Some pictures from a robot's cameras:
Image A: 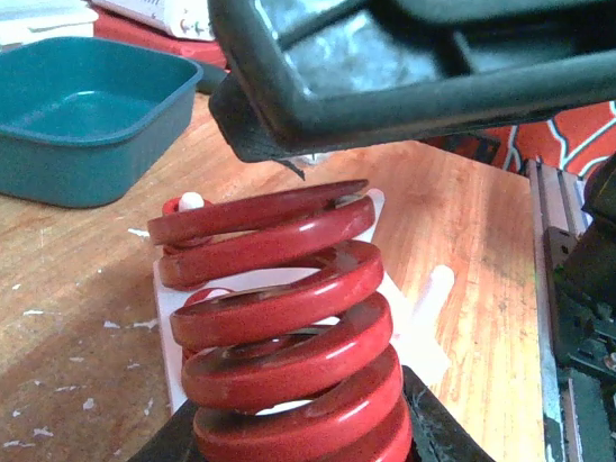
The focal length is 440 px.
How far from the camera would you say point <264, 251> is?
6.4 centimetres.
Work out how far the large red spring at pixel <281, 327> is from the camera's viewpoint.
6.3 centimetres.
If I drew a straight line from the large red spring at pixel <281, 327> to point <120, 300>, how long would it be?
23.9 centimetres.
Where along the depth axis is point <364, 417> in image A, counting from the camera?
6.1 centimetres.
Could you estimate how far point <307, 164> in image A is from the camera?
47.7 centimetres.
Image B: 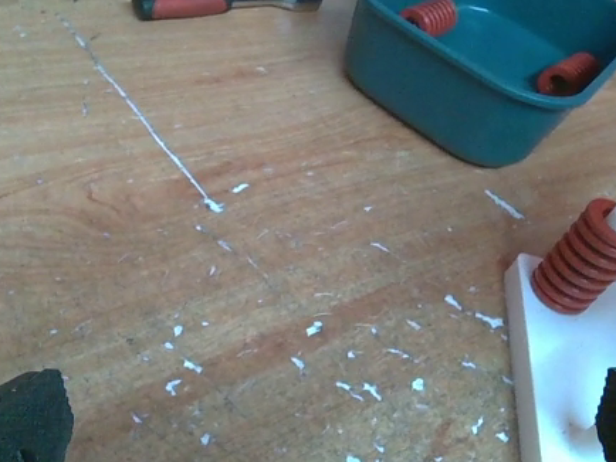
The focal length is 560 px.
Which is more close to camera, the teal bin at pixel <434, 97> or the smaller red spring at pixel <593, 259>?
The smaller red spring.
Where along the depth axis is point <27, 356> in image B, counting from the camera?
20.2 centimetres.
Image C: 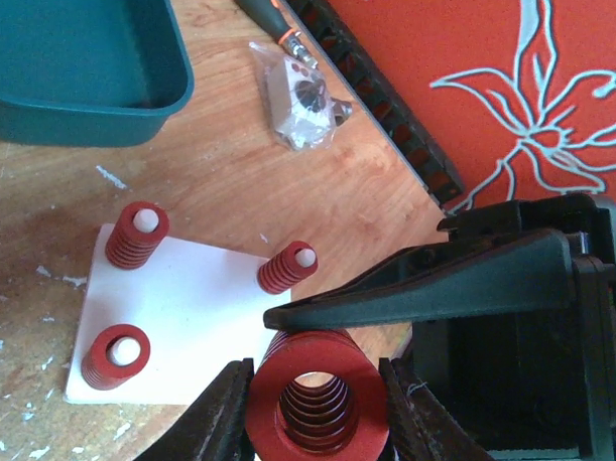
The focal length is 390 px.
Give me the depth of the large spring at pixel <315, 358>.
7.9 centimetres.
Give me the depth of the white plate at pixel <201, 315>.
29.7 centimetres.
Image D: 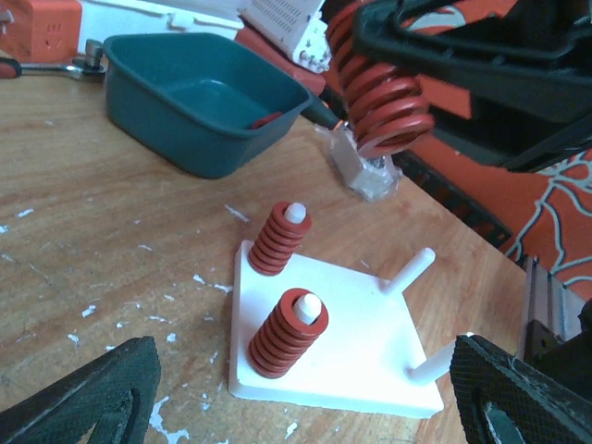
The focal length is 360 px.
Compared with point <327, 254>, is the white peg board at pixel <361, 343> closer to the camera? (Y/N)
Y.
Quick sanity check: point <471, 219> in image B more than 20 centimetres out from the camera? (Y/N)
Y.
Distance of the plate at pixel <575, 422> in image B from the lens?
22.2 centimetres.
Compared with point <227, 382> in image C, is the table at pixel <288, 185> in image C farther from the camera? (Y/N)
Y.
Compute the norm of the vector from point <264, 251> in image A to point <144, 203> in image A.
32.4 centimetres.
